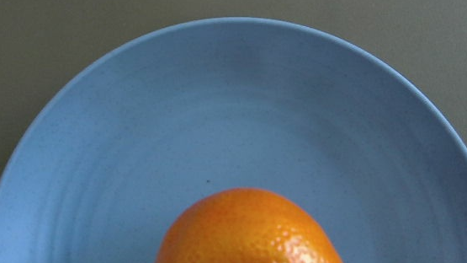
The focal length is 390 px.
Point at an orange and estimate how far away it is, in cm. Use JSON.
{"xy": [242, 236], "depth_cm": 11.7}
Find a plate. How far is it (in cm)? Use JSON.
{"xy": [203, 107], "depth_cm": 19.9}
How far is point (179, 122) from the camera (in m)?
0.199
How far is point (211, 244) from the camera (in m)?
0.118
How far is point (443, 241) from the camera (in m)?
0.175
